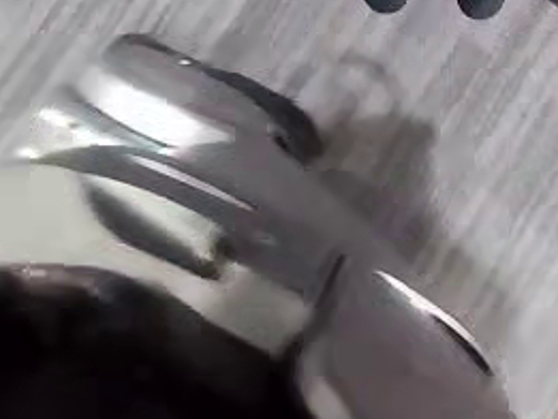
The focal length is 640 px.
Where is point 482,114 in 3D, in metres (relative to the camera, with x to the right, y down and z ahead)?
(0.169, -0.080, 0.526)

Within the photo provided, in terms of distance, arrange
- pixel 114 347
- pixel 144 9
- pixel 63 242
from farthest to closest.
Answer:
pixel 144 9 > pixel 63 242 > pixel 114 347

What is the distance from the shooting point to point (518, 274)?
1.761 ft

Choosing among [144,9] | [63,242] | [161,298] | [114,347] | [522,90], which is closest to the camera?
[114,347]

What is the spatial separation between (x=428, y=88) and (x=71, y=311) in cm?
40.6

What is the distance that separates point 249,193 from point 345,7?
315mm

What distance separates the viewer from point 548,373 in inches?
21.44

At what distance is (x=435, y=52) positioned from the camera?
1.728 ft

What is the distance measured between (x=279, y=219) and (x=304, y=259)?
0.033 m

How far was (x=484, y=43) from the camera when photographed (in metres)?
0.519

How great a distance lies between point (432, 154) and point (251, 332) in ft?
1.270

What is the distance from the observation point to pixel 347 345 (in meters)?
0.184

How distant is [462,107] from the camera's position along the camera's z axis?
0.528m

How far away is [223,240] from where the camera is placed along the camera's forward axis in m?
0.228

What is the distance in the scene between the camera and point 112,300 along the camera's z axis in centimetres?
19.2

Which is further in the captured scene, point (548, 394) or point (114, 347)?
point (548, 394)

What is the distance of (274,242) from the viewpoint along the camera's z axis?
235 mm

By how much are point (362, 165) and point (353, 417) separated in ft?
1.311

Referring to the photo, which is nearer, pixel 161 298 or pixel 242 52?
pixel 161 298

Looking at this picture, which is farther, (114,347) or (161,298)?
(161,298)

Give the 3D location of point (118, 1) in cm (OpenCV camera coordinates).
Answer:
(-12.3, -16.8, 56.0)

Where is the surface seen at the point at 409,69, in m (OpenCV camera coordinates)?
(0.107, -0.118, 0.532)

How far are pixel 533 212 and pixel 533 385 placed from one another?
154 mm
